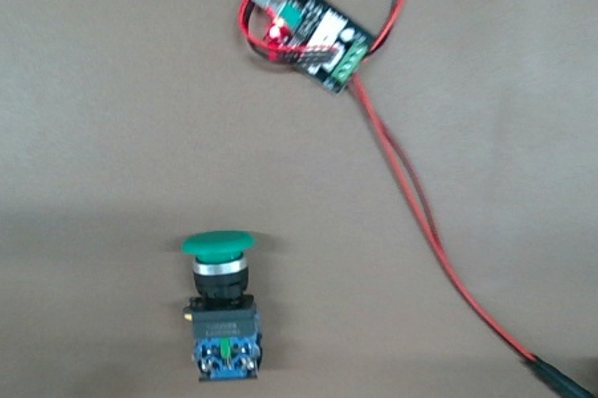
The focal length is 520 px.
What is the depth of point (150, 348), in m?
0.305
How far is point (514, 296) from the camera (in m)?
0.296
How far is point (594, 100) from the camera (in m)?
0.277
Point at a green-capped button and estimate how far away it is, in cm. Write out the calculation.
Pixel: (214, 247)
Opposite edges: (182, 247), (249, 247)
Size in pixels = 249 - 182 = 67 px
Actual size ≈ 3.4 cm
Depth = focal length × actual size / size in pixels = 520 × 3.4 / 67 = 26.4 cm
